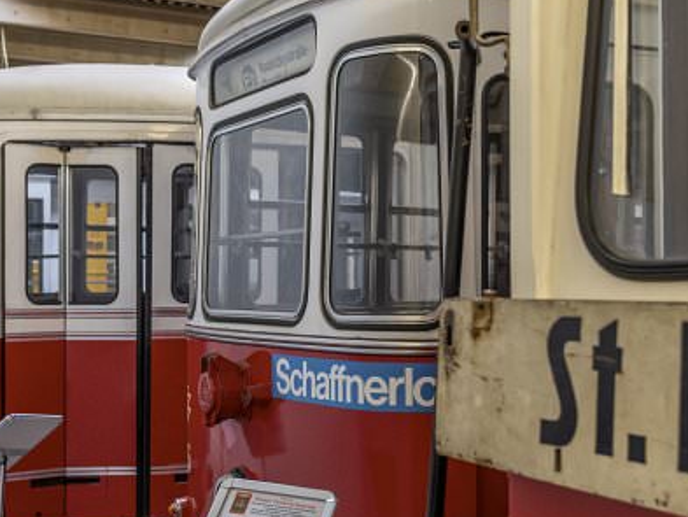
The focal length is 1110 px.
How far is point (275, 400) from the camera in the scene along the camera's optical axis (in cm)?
369

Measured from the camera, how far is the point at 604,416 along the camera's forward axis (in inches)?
54.3

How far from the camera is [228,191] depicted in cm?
418

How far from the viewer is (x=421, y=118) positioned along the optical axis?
3.26m

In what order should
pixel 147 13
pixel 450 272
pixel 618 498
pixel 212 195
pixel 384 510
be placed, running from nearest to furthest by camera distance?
pixel 618 498
pixel 450 272
pixel 384 510
pixel 212 195
pixel 147 13

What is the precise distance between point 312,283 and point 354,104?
0.57 m

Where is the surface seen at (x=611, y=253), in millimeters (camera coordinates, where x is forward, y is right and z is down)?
(1524, 369, -7)

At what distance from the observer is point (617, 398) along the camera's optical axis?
1.36m

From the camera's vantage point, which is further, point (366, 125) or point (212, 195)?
point (212, 195)

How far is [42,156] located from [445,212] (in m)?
3.70

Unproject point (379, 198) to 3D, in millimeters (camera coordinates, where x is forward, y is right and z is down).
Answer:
(3333, 106, -179)

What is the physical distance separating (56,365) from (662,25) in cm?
530

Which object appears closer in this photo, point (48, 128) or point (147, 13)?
point (48, 128)

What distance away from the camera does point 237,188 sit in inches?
162

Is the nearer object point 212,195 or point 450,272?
point 450,272

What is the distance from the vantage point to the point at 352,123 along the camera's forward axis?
11.1ft

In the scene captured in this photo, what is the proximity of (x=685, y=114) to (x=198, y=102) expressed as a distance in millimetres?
3102

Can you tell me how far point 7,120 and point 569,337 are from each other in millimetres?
5461

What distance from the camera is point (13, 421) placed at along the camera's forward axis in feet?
15.1

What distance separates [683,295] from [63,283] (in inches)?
209

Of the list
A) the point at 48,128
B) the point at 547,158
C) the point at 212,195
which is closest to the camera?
the point at 547,158

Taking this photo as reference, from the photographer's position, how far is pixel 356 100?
3.36m

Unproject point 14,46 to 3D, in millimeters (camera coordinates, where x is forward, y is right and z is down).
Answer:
(14994, -4415, -2846)
